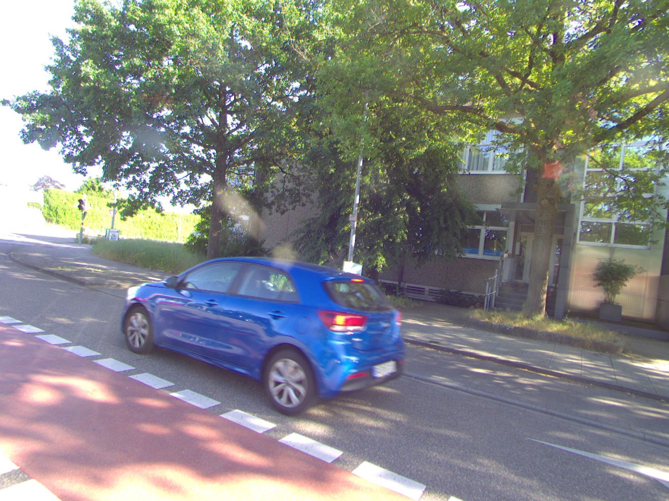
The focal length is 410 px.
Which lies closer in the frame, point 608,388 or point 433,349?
point 608,388

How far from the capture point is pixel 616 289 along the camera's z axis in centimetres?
1413

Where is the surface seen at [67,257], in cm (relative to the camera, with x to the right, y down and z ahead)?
(-1158, 29, 1781)

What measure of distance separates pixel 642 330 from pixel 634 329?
0.67ft

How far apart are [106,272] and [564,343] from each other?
13556 millimetres

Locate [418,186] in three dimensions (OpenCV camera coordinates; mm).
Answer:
(3267, -2360, 16023)

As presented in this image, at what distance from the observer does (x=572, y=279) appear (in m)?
16.8

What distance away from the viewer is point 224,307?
179 inches

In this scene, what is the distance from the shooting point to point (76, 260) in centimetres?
1665

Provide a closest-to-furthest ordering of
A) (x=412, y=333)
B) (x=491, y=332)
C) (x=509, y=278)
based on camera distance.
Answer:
(x=412, y=333)
(x=491, y=332)
(x=509, y=278)

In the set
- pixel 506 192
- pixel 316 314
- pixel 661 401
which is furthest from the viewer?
pixel 506 192

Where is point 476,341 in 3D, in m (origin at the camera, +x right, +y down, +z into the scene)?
(3.04, 1.88, 8.80)

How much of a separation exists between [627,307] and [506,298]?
4.67 meters

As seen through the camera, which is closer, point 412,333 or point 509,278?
point 412,333

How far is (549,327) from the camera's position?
976 cm

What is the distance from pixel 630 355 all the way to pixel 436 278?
1104 cm

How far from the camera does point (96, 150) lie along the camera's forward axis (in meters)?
15.9

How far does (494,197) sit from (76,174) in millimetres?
17979

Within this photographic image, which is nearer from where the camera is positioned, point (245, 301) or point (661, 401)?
point (245, 301)

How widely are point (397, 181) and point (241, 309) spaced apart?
1084 cm

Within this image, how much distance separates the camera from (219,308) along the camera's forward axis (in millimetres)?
4580

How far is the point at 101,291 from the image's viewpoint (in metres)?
10.6

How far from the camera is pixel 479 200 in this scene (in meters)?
19.1
